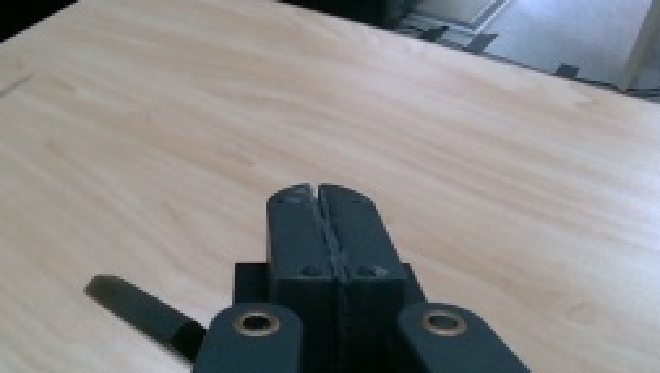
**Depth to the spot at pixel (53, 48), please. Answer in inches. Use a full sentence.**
The photo places the spot at pixel (53, 48) at a depth of 18.9in.

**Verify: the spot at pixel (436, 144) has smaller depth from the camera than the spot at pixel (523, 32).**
yes

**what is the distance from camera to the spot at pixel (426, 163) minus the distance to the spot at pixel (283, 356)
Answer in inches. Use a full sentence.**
With the spot at pixel (283, 356) set to zero depth, the spot at pixel (426, 163) sits at 11.6in.

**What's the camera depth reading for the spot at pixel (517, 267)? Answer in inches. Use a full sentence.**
Judging by eye, the spot at pixel (517, 267) is 11.8in from the camera.

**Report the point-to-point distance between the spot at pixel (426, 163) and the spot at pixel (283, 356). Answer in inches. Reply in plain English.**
Straight-line distance, the spot at pixel (426, 163) to the spot at pixel (283, 356): 12.0in.

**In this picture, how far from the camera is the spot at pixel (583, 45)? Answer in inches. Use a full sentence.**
The range from the camera to the spot at pixel (583, 45) is 64.5in.

